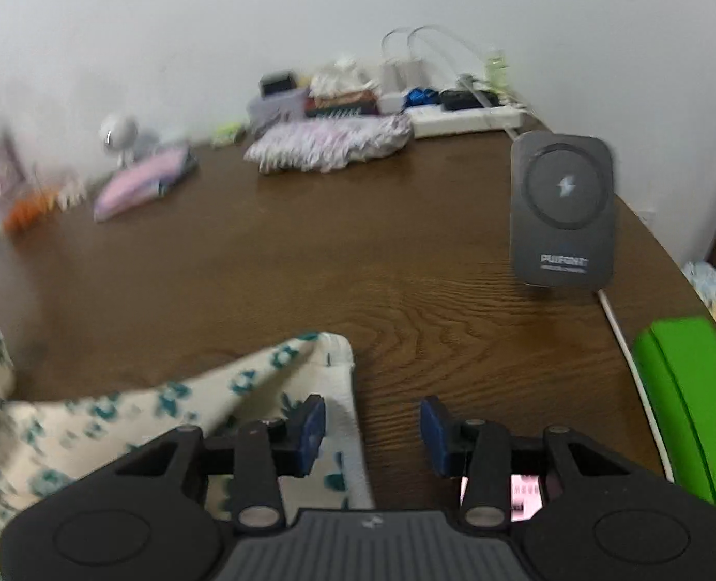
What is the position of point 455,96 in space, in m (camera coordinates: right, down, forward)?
(0.113, -0.232, 0.407)

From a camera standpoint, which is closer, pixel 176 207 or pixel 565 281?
pixel 565 281

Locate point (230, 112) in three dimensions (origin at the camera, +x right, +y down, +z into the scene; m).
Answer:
(-0.241, -0.339, 0.648)

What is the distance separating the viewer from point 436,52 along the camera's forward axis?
54.8cm

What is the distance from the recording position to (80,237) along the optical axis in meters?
0.45

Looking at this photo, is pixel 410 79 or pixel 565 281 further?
pixel 410 79

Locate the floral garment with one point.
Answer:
(116,421)

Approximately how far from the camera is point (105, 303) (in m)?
0.30

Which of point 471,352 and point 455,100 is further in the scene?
point 455,100

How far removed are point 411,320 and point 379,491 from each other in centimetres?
9.8

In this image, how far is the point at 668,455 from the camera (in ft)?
0.37

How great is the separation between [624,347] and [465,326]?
0.294 ft

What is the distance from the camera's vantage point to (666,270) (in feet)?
0.65

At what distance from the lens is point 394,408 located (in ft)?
0.57

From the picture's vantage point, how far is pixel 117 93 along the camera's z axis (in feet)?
2.00

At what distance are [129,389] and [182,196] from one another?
0.975 feet

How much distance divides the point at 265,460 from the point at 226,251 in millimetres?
261

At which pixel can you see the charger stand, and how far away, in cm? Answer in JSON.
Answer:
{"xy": [563, 208], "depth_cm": 17.1}

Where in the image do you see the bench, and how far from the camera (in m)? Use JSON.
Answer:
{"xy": [322, 260], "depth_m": 0.270}

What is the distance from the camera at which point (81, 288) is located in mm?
333
